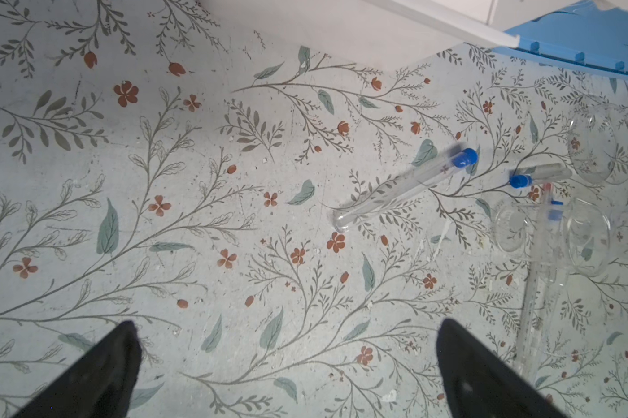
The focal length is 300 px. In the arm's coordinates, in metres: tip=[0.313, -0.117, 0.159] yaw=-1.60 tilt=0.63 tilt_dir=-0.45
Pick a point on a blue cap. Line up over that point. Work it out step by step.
Blue cap: at (467, 158)
Spot straight below the gripper: (229, 255)
Gap right in the picture ≈ 0.223 m
Gap up in the picture ≈ 0.076 m
Picture right, in the arm's axes = (cos(yaw), sin(yaw)) = (cos(-1.60), sin(-1.60)) = (-0.029, -1.000)
Picture up, in the arm's axes = (-sin(yaw), cos(yaw)) = (1.000, -0.029)
Move = gap right * picture right + gap up * picture up = 0.223 * (-0.029, -1.000) + 0.076 * (1.000, -0.029) = (0.070, -0.225) m
New position = tip + move = (0.313, -0.117) + (0.070, -0.225) = (0.383, -0.342) m
Distance to move = sqrt(0.070^2 + (-0.225)^2) = 0.236 m
Lined up before moving (within 0.02 m)? 0.236 >= 0.02, so no
